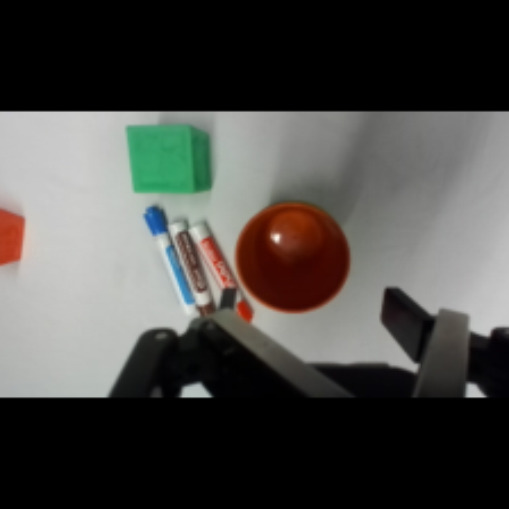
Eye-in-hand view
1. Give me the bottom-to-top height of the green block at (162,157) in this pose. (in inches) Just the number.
2.1
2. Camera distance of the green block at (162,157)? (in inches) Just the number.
9.1
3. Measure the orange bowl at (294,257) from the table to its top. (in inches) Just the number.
3.5
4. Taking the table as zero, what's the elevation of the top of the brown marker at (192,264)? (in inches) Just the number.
0.7
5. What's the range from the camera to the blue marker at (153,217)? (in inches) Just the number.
11.2
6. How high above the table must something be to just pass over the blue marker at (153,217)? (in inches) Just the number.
0.7
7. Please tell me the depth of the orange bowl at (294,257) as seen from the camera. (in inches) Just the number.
11.1
